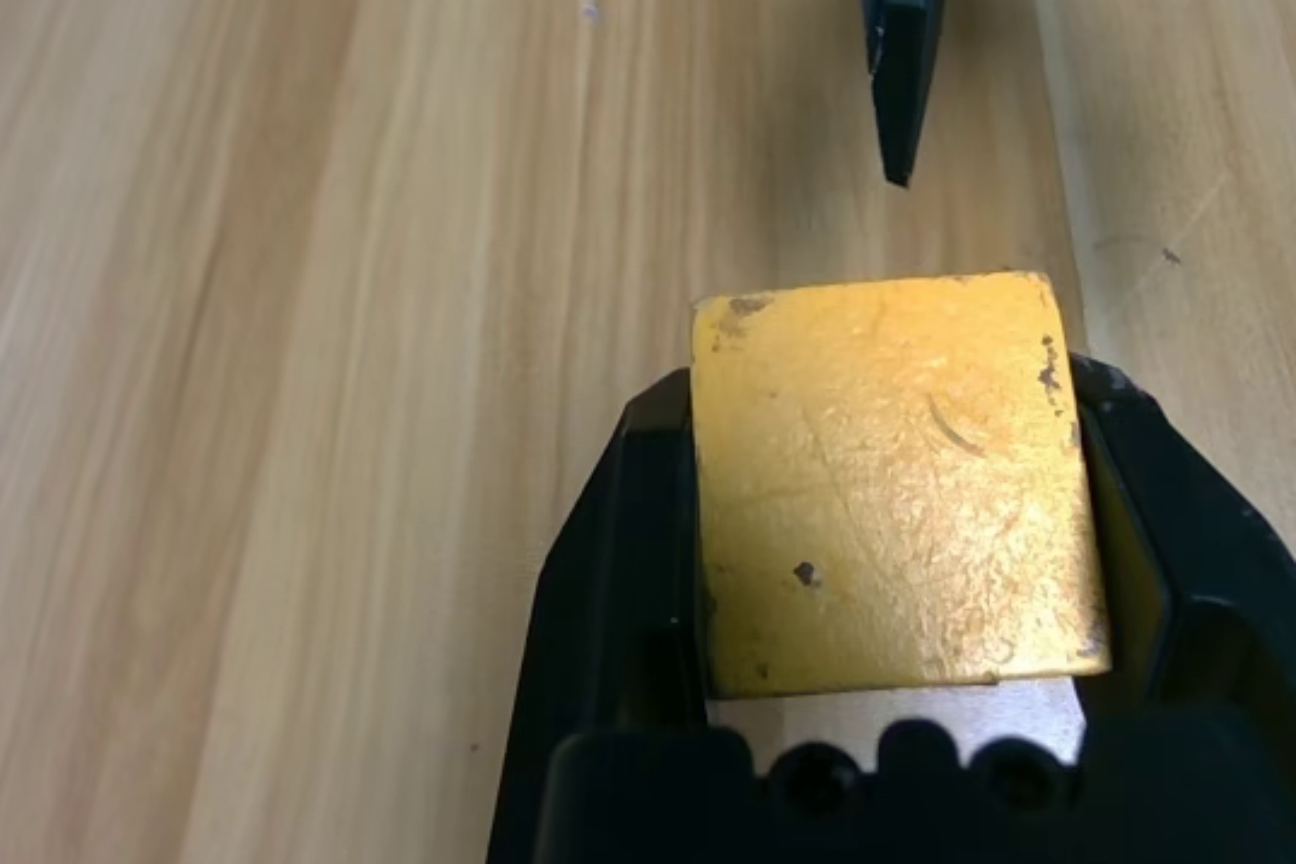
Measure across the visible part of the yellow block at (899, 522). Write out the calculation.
Real size ≈ 4.5 cm
Opposite edges: (883, 280), (911, 687)
Apparent size = √((911 − 883)² + (687 − 280)²) = 408 px
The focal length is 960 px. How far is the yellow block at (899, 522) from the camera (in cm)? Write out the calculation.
Distance = focal length × real size ÷ apparent size = 960 × 4.5 ÷ 408 = 10.6 cm
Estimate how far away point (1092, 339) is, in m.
0.249
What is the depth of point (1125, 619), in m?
0.093
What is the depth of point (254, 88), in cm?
29.7
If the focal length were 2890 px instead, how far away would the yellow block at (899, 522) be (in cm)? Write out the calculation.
Distance = focal length × real size ÷ apparent size = 2890 × 4.5 ÷ 408 = 31.9 cm
